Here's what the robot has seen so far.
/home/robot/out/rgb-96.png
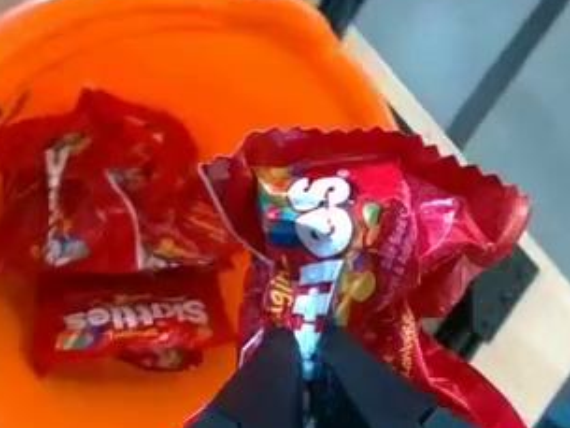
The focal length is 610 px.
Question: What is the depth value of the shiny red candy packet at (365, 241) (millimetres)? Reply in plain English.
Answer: In this image, the depth of the shiny red candy packet at (365, 241) is roughly 108 mm.

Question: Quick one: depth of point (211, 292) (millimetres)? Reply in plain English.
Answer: The depth of point (211, 292) is 268 mm.

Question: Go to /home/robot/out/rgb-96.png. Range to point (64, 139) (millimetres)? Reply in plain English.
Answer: The distance between the lens and point (64, 139) is 230 mm.

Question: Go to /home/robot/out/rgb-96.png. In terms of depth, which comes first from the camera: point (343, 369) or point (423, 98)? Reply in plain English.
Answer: Of the two, point (343, 369) and point (423, 98), the one nearest the camera is point (343, 369).

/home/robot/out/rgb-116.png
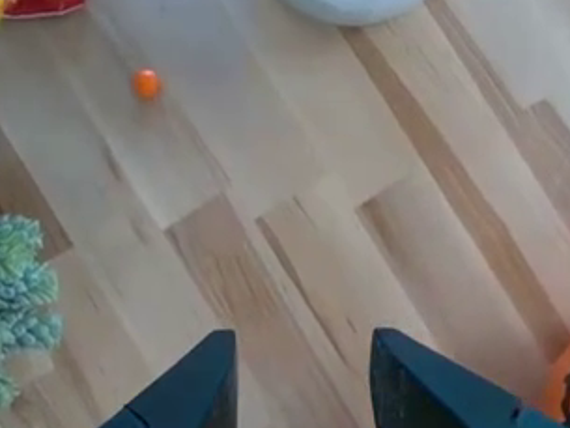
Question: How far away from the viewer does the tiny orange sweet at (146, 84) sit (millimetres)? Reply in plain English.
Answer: From the lens, the tiny orange sweet at (146, 84) is about 319 mm away.

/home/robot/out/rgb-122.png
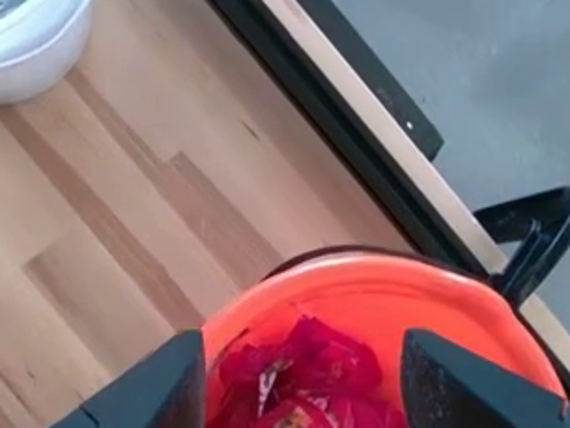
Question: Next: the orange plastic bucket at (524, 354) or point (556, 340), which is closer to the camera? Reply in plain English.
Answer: In the comparison between the orange plastic bucket at (524, 354) and point (556, 340), the closer to the camera is the orange plastic bucket at (524, 354).

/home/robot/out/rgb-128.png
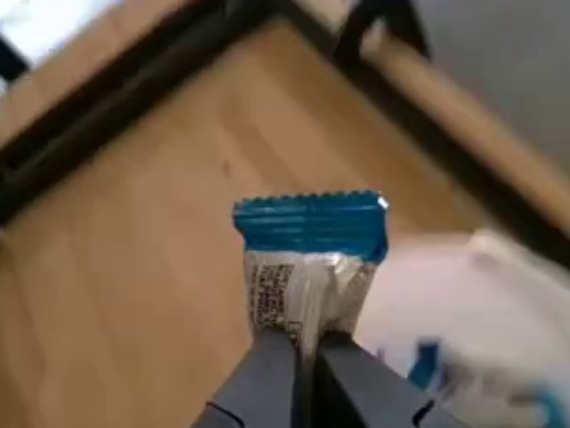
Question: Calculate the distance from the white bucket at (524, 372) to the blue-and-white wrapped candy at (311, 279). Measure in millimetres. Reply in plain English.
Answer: Between the white bucket at (524, 372) and the blue-and-white wrapped candy at (311, 279), the distance is 204 mm.

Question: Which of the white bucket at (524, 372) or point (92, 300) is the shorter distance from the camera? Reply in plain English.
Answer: Of the white bucket at (524, 372) and point (92, 300), the lower depth value goes to the white bucket at (524, 372).

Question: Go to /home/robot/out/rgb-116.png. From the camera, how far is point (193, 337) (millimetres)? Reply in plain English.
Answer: The camera is separated from point (193, 337) by 316 mm.

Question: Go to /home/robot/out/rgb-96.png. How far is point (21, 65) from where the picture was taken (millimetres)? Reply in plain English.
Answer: Seen from the camera, point (21, 65) lies at a depth of 164 mm.

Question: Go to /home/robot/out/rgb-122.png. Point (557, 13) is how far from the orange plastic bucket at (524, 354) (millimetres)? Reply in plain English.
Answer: The 3D distance between the orange plastic bucket at (524, 354) and point (557, 13) comes to 1397 mm.

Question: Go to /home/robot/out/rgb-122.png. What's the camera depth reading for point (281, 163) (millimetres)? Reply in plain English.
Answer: The distance between the lens and point (281, 163) is 370 mm.

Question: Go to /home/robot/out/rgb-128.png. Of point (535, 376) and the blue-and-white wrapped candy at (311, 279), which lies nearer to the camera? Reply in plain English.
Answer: Between point (535, 376) and the blue-and-white wrapped candy at (311, 279), the one that comes first in depth is the blue-and-white wrapped candy at (311, 279).

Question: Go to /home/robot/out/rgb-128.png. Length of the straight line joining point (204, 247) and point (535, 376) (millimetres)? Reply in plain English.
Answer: The vector from point (204, 247) to point (535, 376) has a length of 246 mm.

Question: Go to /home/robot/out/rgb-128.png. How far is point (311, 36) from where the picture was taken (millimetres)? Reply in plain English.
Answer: The image puts point (311, 36) at a depth of 499 mm.

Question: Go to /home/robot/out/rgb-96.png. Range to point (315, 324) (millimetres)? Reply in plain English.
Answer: Measured from the camera, point (315, 324) is 101 mm away.

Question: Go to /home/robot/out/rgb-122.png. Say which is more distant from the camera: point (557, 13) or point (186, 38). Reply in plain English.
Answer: Between point (557, 13) and point (186, 38), the greater distance from the camera belongs to point (557, 13).

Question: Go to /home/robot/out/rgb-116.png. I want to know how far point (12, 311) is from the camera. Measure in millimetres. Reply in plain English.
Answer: Measured from the camera, point (12, 311) is 246 mm away.

